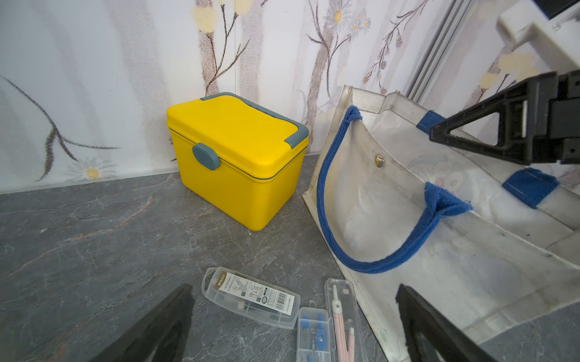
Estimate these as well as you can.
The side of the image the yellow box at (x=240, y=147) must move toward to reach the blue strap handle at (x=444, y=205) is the right.
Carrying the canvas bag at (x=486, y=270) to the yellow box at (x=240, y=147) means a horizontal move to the left in the frame.
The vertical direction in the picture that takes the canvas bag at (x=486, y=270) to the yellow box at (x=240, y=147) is up.
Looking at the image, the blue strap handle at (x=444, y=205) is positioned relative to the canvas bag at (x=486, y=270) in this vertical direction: up.
